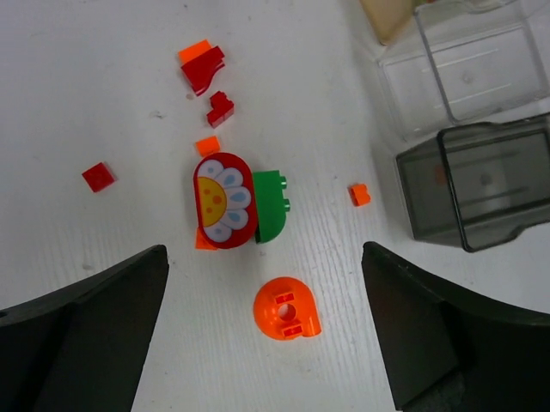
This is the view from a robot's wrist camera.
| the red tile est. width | 18 mm |
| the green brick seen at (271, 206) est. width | 23 mm |
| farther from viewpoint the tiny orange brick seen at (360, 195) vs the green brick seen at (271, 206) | the tiny orange brick |
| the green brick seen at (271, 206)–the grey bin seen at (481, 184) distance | 189 mm |
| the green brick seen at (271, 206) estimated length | 45 mm |
